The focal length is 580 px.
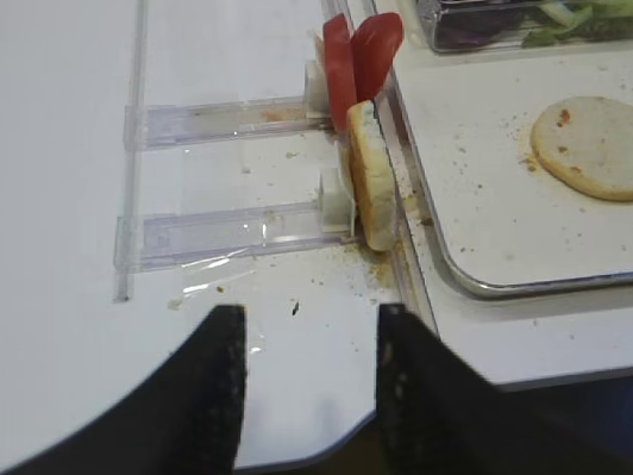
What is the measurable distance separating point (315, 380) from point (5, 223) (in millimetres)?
229

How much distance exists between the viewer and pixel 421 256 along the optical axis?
14.58 inches

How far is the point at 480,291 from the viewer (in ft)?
1.127

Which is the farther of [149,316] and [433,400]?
[149,316]

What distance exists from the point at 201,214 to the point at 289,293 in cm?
8.4

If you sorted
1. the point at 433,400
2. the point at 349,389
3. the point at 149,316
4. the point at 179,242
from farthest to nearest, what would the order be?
the point at 179,242 → the point at 149,316 → the point at 349,389 → the point at 433,400

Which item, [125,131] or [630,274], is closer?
[630,274]

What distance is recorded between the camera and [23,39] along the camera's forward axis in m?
0.484

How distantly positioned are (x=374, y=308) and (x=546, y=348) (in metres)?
0.099

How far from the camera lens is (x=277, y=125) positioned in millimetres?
431

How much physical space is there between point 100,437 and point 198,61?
43.9cm

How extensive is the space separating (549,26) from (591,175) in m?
0.156

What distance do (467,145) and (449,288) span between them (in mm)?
115

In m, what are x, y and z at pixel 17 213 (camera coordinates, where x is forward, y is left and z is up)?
(0.387, 0.199, 0.016)

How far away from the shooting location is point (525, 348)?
1.107 ft

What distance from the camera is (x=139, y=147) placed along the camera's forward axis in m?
0.419

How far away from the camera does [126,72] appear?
0.463 metres

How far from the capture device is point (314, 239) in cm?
37.6

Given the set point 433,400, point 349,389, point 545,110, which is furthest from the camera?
point 545,110

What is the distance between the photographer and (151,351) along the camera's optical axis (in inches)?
13.19

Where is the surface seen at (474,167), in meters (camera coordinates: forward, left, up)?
(0.405, -0.109, 0.049)

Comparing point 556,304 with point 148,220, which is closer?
point 556,304

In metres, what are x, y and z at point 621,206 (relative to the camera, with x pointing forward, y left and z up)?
(0.386, -0.199, 0.020)
